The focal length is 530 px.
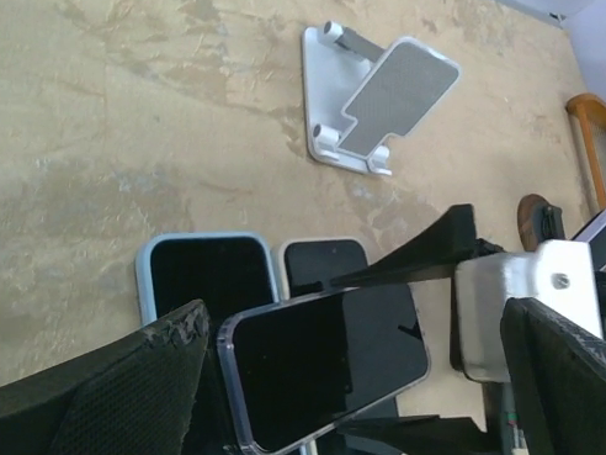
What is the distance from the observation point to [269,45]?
38.3cm

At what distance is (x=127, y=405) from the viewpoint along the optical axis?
10.7 centimetres

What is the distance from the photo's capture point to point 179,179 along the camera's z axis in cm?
31.2

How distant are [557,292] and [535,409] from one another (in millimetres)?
54

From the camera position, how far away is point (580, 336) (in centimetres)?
10.5

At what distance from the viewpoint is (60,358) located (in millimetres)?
254

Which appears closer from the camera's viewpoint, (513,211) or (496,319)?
(496,319)

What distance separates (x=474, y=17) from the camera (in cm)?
59.6

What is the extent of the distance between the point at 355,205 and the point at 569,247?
230mm

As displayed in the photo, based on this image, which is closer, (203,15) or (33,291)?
(33,291)

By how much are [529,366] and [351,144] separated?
0.878 ft

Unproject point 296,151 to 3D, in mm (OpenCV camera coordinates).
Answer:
(-3, -53, 371)

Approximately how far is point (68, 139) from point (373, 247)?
0.207 m

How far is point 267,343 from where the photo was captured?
0.943 ft

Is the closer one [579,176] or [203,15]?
[203,15]

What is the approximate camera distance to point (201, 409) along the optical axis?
10.64 inches

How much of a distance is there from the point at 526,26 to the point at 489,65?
0.162m

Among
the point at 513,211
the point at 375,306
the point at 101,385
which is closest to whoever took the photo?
the point at 101,385

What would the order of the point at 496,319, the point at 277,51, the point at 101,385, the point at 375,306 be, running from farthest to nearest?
the point at 277,51
the point at 375,306
the point at 496,319
the point at 101,385

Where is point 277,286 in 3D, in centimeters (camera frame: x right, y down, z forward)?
(-1.3, 3.5, 31.7)

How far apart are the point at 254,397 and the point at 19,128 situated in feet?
0.556

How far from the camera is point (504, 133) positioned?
565mm

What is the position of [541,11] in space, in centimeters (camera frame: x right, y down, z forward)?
(37.6, -34.2, 78.2)
